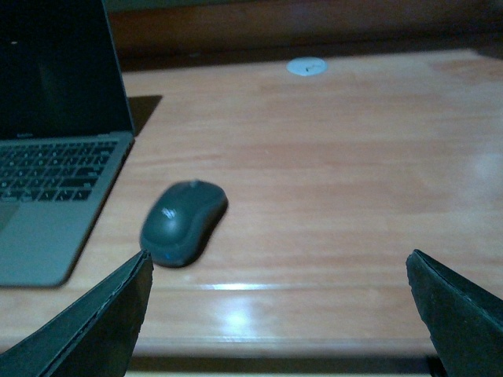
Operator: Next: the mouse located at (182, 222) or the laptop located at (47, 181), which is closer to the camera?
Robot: mouse
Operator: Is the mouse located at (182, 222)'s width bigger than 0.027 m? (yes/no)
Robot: Yes.
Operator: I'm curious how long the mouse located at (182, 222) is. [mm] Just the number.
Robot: 89
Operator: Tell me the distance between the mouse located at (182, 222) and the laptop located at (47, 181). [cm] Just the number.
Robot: 19.5
